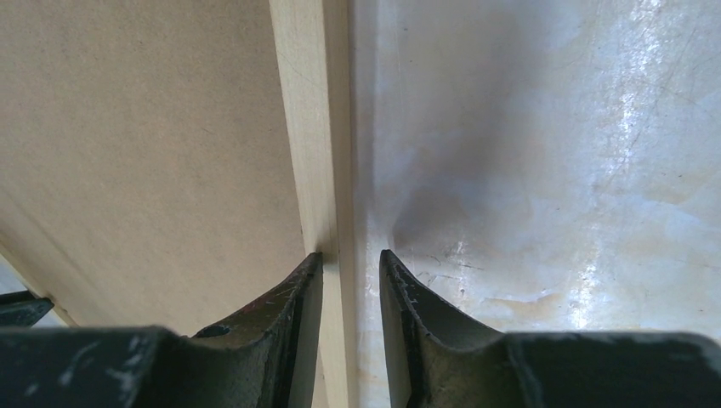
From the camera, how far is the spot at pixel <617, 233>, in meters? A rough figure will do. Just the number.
0.11
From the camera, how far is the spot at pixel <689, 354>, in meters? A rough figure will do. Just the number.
0.03
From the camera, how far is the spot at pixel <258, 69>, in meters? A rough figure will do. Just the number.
0.12
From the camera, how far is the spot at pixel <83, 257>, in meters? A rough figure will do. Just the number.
0.27
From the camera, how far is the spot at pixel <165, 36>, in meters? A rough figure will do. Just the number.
0.13
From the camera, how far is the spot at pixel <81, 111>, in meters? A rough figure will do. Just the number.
0.17
